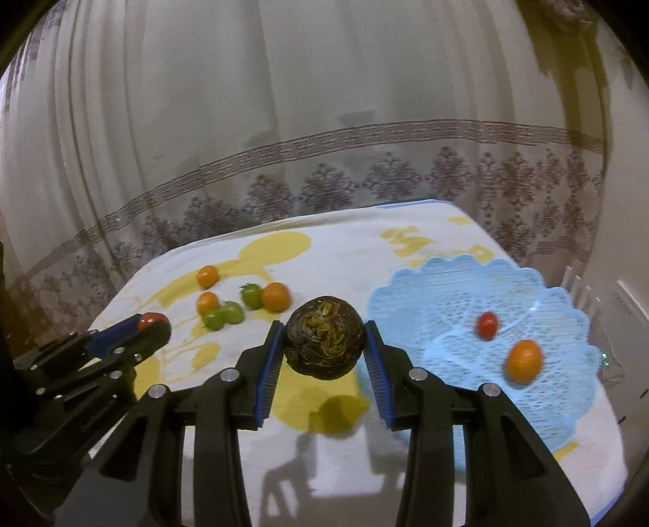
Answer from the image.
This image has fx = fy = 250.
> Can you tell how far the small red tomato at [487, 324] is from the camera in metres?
0.196 m.
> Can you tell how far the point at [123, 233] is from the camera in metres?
0.518 m.
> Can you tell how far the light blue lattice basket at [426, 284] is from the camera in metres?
0.238 m.
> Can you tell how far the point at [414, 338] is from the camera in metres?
0.218 m.
